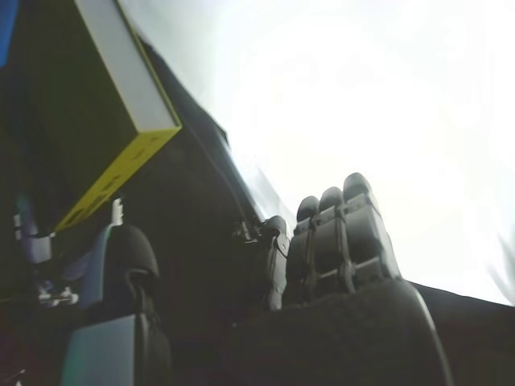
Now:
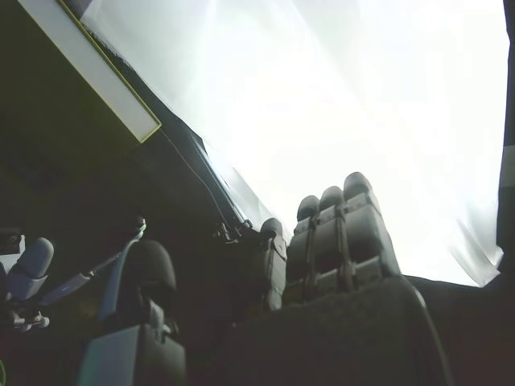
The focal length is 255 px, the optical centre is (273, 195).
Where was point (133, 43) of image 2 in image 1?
[163, 31]
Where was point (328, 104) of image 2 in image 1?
[364, 105]
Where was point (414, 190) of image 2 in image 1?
[449, 203]
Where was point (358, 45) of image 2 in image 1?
[404, 42]
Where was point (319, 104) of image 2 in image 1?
[355, 104]
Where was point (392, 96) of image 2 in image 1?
[436, 100]
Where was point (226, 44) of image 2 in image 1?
[260, 36]
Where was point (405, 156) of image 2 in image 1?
[445, 165]
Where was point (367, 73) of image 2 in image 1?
[410, 73]
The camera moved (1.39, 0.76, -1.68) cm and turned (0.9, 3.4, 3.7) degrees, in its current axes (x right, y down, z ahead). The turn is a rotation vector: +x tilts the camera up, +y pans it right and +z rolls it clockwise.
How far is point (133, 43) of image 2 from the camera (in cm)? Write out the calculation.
Match in image 1: (163, 31)
Lens distortion: too large to triangulate
Depth by eye ~ 31.0 cm
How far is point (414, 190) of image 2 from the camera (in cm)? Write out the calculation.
Match in image 1: (449, 203)
Lens distortion: too large to triangulate
Depth by eye ~ 36.5 cm
